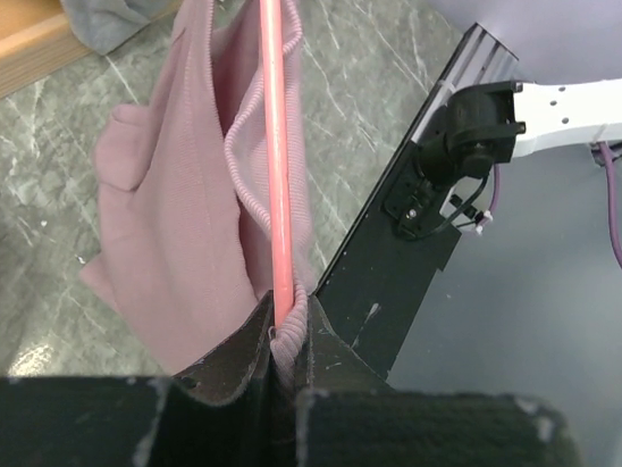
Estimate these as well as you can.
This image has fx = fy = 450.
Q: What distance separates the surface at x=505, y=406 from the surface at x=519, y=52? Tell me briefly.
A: Straight line: 82.1 cm.
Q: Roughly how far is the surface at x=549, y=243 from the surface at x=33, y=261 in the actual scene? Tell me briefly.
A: approx 65.3 cm
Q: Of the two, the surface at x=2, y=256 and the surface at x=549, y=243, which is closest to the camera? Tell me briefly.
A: That would be the surface at x=2, y=256.
